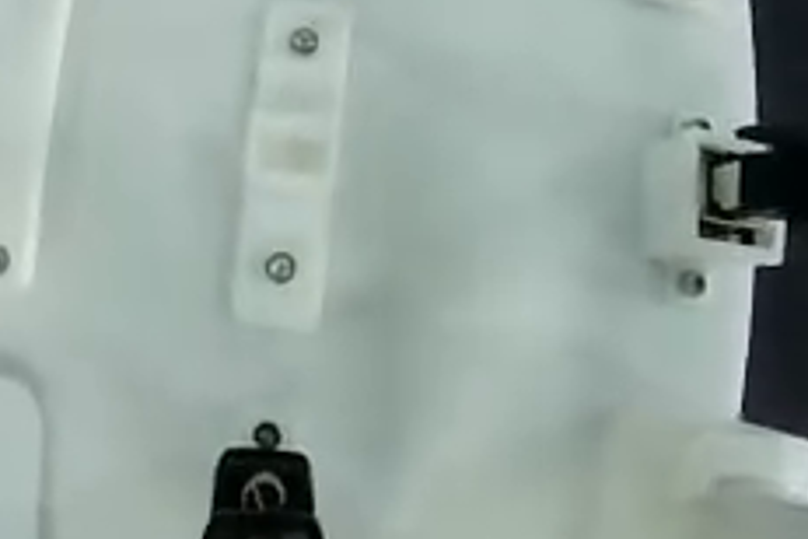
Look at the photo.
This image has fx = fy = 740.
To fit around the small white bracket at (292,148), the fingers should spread 1.5 cm.
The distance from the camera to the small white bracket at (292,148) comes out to 12.2 cm.
